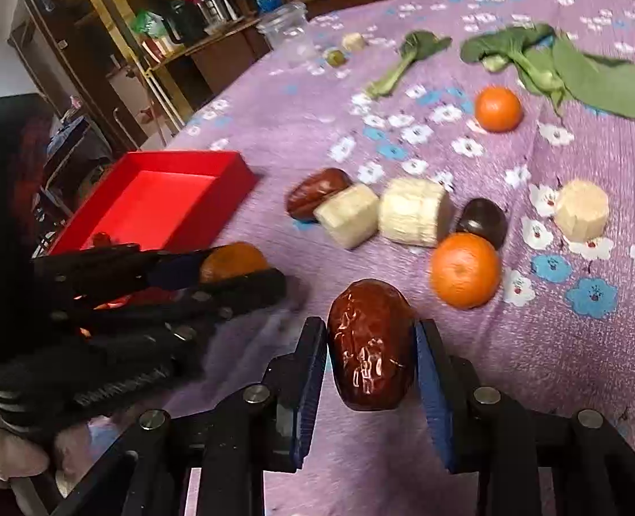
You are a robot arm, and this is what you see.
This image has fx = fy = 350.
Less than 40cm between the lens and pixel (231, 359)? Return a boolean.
true

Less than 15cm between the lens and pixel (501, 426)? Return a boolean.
true

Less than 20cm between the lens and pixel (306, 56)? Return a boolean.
false

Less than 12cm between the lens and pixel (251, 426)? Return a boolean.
true

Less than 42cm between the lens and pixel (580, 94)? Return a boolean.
true

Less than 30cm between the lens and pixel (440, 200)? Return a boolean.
true

